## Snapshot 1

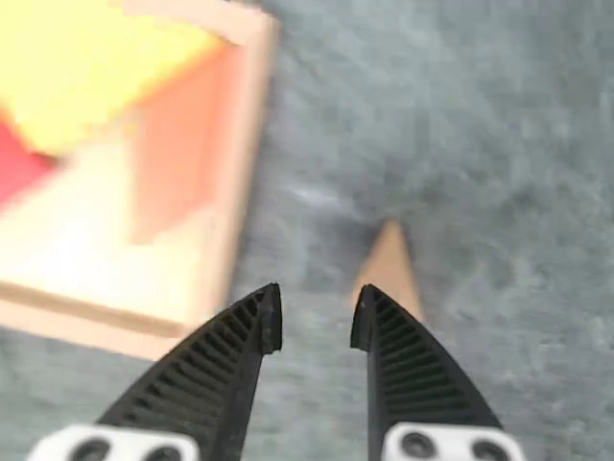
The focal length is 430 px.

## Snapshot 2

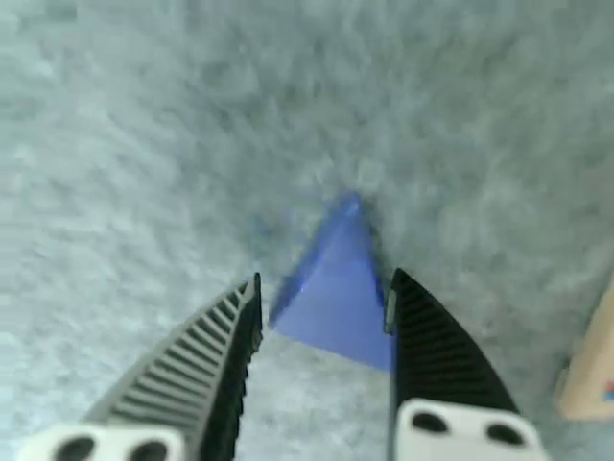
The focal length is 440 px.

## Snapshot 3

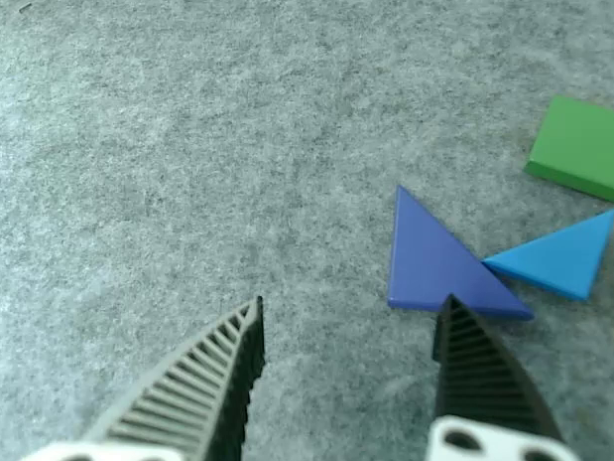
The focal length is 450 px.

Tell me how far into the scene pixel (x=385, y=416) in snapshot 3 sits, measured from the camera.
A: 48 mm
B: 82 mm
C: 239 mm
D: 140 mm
D: 140 mm

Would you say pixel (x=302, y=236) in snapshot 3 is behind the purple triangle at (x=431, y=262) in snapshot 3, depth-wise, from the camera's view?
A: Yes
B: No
A: Yes

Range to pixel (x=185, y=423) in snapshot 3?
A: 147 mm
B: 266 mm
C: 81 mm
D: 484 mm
C: 81 mm

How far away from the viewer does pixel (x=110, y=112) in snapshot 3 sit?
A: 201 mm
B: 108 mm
A: 201 mm

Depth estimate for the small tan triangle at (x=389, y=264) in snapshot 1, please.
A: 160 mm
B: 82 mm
A: 160 mm

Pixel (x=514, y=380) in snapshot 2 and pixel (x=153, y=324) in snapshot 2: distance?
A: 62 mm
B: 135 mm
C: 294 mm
B: 135 mm

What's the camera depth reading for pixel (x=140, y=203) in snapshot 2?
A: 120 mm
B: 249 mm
A: 120 mm

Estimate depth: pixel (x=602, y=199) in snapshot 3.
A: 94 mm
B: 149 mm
B: 149 mm

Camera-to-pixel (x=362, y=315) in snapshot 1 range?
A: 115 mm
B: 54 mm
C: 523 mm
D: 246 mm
A: 115 mm

